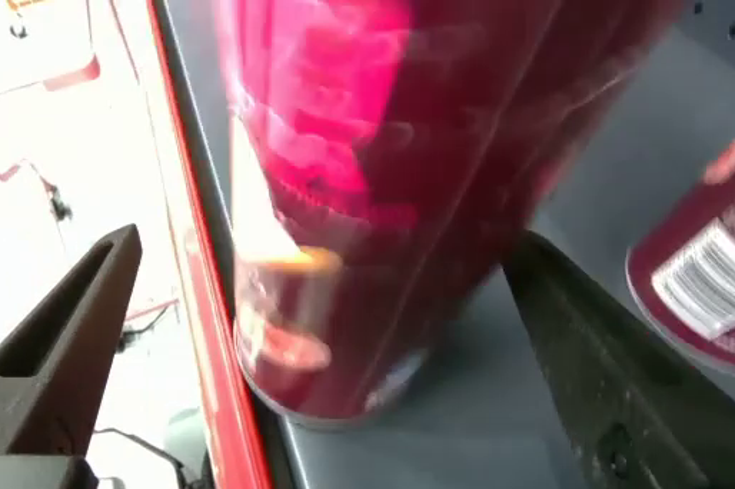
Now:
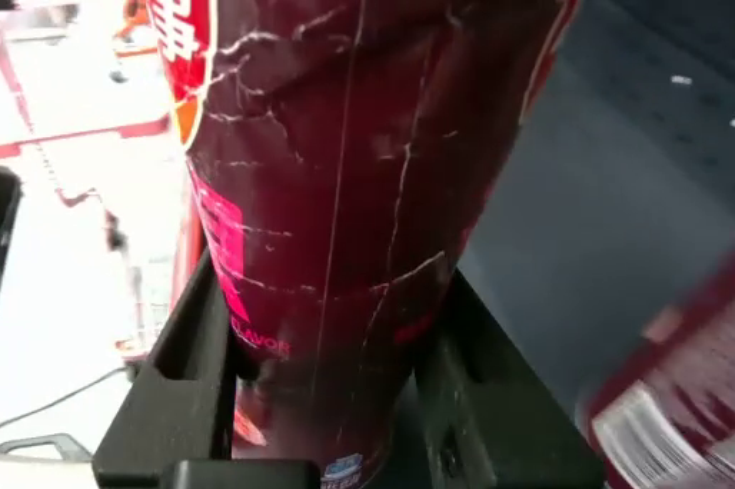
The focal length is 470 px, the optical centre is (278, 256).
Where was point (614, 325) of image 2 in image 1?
[633, 183]
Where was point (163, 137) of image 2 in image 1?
[98, 83]
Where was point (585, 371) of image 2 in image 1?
[618, 232]
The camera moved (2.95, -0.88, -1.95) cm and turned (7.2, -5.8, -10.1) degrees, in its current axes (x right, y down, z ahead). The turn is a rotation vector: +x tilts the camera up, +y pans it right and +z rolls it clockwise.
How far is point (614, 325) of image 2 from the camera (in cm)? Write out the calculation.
Same point in image 1: (633, 183)
Lens distortion: small
With the camera's turn undone = (633, 183) rotated by (-7.2, 5.8, 10.1) degrees = (715, 312)
Disparity in x = 715 - 614 = 101 px
Pixels from centre = 715 - 278 = 437 px
Depth = (focal length × move right - pixels from centre × move ahead) / disparity = (470 × 2.95 - 437 × (-1.95)) / 101 = (1386.5 - (-852.15)) / 101 = 2238.65 / 101 = 22.2 cm
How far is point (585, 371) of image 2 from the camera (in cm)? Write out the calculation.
Same point in image 1: (618, 232)
Lens distortion: small
With the camera's turn undone = (618, 232) rotated by (-7.2, 5.8, 10.1) degrees = (694, 362)
Disparity in x = 694 - 585 = 109 px
Pixels from centre = 694 - 278 = 416 px
Depth = (focal length × move right - pixels from centre × move ahead) / disparity = (470 × 2.95 - 416 × (-1.95)) / 109 = (1386.5 - (-811.2)) / 109 = 2197.7 / 109 = 20.2 cm
